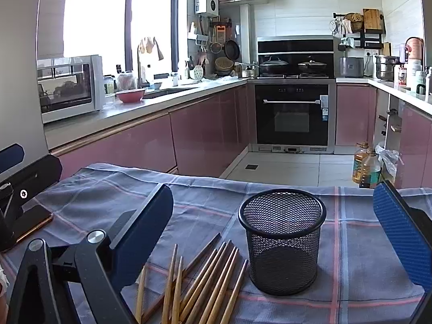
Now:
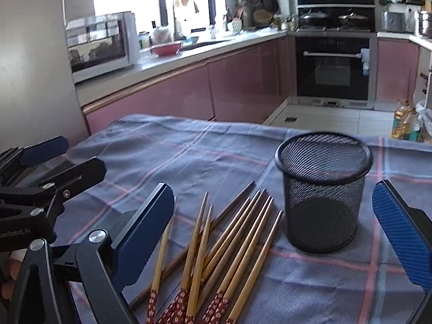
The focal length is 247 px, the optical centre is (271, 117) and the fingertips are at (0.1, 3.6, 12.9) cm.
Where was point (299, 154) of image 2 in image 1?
[260, 210]
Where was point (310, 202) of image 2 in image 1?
[272, 251]
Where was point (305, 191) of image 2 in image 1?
[267, 243]
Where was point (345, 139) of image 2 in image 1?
[302, 194]
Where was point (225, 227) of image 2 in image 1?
[196, 276]
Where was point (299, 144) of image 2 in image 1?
[260, 200]
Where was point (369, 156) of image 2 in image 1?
[324, 209]
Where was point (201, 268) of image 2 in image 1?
[178, 312]
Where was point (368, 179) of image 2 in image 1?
[325, 227]
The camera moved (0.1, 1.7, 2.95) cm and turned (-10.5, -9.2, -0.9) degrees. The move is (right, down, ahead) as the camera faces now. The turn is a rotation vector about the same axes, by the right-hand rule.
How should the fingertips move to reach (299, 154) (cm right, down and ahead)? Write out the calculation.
In image 1: (260, 210)
Lens distortion: small
With the camera's turn undone = (260, 210) rotated by (10.5, 9.2, 0.9) degrees = (298, 162)
Disparity in y = 162 - 154 = 8 px, too small to triangulate
Estimated depth ≈ 25.1 cm
Right of the camera ≈ 2.9 cm
Down from the camera ≈ 3.9 cm
Offset = (right, down, depth) - fingertips = (2.9, 3.9, 25.1) - (0.1, 3.6, 12.9) = (2.8, 0.3, 12.2) cm
Is that point where the fingertips would close? no
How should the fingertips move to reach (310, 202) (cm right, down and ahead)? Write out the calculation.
In image 1: (272, 251)
Lens distortion: too large to triangulate
Estimated depth ≈ 19.5 cm
Right of the camera ≈ 3.2 cm
Down from the camera ≈ 7.1 cm
Offset = (right, down, depth) - fingertips = (3.2, 7.1, 19.5) - (0.1, 3.6, 12.9) = (3.1, 3.5, 6.6) cm
Is that point where the fingertips would close? no
